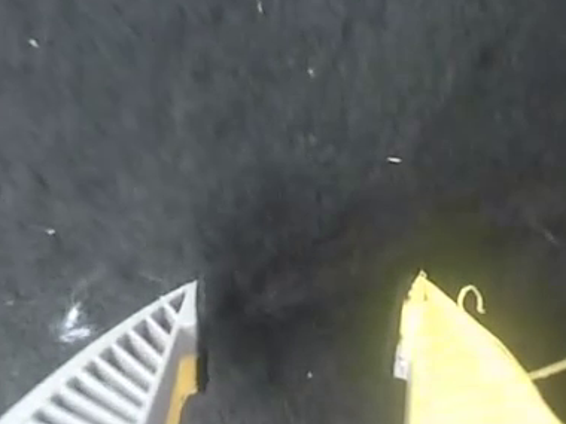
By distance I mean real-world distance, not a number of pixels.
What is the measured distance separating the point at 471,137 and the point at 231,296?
53 millimetres

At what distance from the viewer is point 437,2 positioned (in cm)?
12.0

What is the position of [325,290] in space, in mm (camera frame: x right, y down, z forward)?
(8, 15, 128)

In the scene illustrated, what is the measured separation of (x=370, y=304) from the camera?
0.13 m

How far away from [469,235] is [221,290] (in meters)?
0.05

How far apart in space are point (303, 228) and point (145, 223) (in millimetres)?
30

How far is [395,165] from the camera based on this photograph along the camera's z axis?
4.89 inches

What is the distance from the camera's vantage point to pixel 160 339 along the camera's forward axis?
11.0cm

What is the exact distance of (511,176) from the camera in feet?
0.40

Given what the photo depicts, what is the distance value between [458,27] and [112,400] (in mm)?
85

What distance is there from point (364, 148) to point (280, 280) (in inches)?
1.15

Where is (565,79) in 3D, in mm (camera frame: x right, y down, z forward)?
(49, -23, 120)

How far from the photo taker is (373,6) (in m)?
0.12

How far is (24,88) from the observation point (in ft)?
0.42

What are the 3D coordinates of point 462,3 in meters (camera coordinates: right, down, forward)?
(0.032, -0.037, 0.120)

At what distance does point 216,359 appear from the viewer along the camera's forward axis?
0.13 meters

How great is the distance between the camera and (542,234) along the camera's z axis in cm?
12.3
